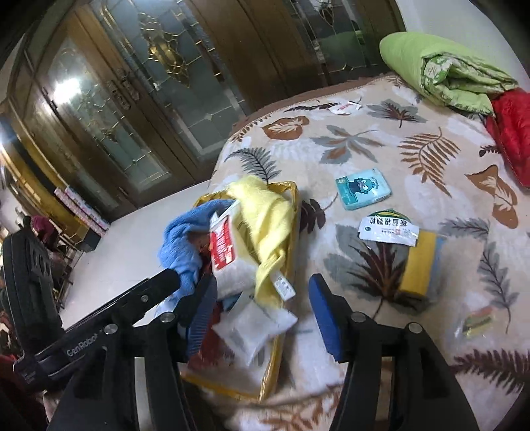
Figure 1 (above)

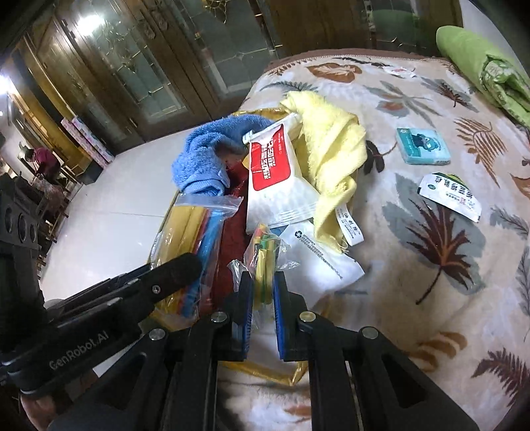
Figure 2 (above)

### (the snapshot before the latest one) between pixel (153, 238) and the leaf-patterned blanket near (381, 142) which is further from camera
pixel (153, 238)

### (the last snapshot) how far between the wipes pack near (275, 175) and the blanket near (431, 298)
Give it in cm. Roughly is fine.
roughly 18cm

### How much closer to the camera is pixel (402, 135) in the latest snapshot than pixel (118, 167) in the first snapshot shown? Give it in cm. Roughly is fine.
120cm

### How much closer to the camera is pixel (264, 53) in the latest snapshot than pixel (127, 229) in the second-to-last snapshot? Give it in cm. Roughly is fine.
84cm

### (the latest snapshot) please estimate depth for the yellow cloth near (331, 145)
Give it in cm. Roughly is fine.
roughly 15cm

